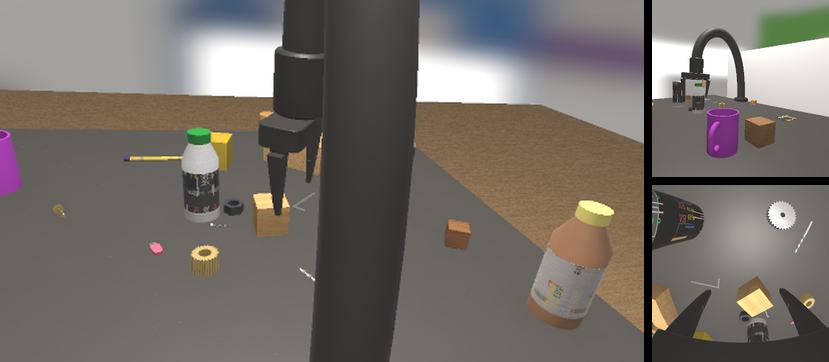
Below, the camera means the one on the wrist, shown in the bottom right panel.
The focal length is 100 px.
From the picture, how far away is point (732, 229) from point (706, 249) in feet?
0.18

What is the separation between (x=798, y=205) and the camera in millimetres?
128

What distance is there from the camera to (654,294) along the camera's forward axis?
175mm

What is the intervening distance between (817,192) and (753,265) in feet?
0.63

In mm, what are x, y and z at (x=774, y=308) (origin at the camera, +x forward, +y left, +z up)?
(212, -74, -78)

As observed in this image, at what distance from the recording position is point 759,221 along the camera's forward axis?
5.78 inches

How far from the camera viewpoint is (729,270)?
182 mm

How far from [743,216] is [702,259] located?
0.332 feet

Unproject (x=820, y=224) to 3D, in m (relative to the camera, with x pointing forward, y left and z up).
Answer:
(0.135, -0.145, 0.090)

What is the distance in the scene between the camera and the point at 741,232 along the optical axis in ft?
0.51

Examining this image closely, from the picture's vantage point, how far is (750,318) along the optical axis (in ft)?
0.69

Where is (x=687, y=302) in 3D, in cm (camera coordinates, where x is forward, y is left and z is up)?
(22.3, 12.9, -7.1)

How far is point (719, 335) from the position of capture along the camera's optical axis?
0.27m

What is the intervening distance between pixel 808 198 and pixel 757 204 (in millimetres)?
97

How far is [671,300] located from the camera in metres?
0.22

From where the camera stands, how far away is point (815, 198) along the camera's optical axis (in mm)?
116
